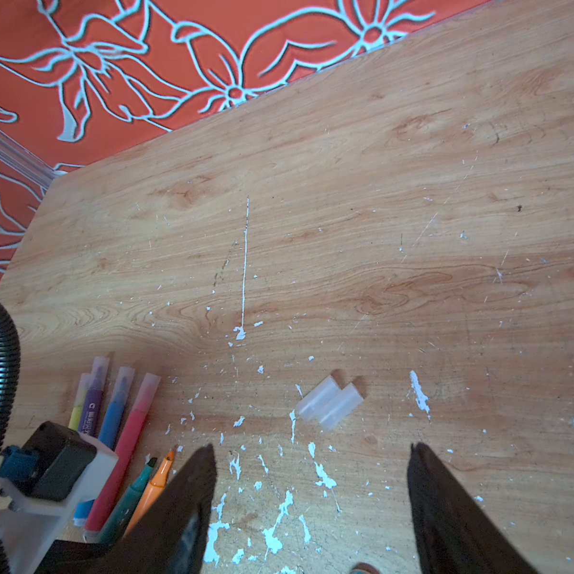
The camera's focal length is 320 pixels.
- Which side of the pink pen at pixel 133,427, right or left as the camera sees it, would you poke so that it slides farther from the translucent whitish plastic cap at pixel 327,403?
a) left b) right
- b
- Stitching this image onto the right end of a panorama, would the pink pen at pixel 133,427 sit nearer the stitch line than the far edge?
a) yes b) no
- a
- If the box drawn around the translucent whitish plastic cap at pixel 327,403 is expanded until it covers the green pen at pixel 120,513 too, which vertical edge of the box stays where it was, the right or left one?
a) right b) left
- a
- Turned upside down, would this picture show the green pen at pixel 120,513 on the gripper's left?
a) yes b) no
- b
